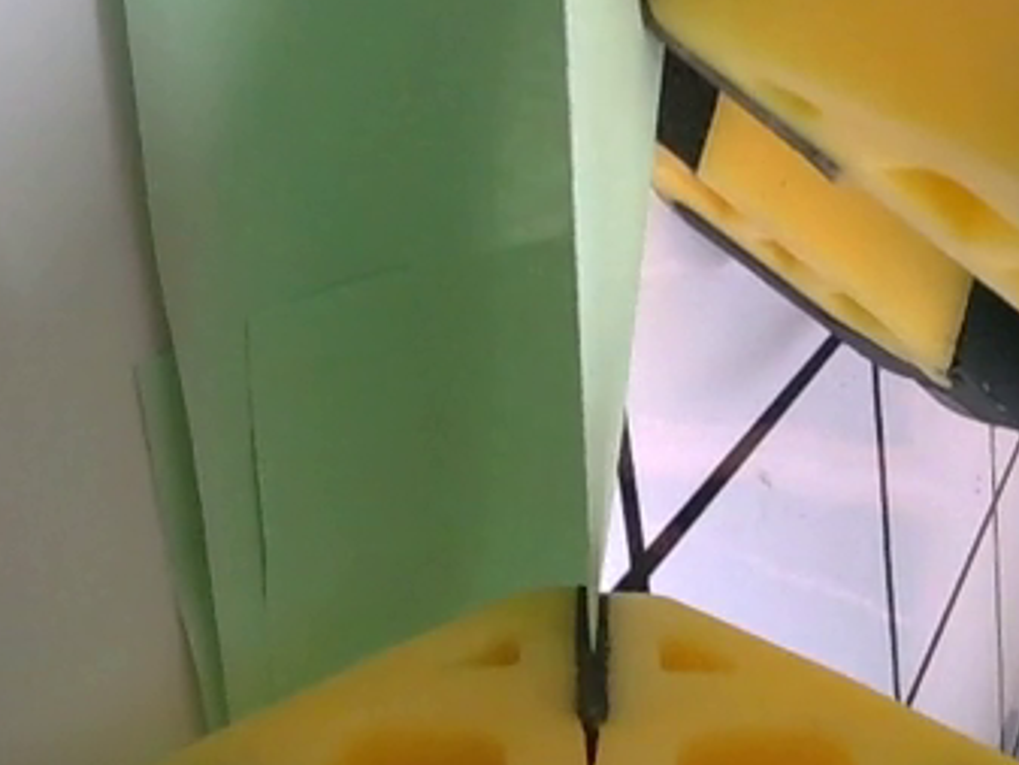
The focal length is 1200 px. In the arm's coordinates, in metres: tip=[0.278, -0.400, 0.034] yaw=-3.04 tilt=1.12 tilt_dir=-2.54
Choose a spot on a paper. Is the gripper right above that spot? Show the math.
Paper: at (322, 285)
Where the gripper would land: (355, 604)
Gap right in the picture ≈ -0.011 m
Gap up in the picture ≈ 0.028 m
Picture right, in the arm's axes = (cos(yaw), sin(yaw)) = (cos(-3.04), sin(-3.04)) = (-0.995, -0.101)
Picture up, in the arm's axes = (-sin(yaw), cos(yaw)) = (0.101, -0.995)
Move = gap right × picture right + gap up × picture up = -0.011 × (-0.995, -0.101) + 0.028 × (0.101, -0.995) = (0.014, -0.027) m
New position = tip + move = (0.278, -0.400) + (0.014, -0.027) = (0.292, -0.427) m
Distance to move = √(0.014² + (-0.027)²) = 0.030 m
Lined up (within 0.02 m)? 0.030 ≥ 0.02, so no
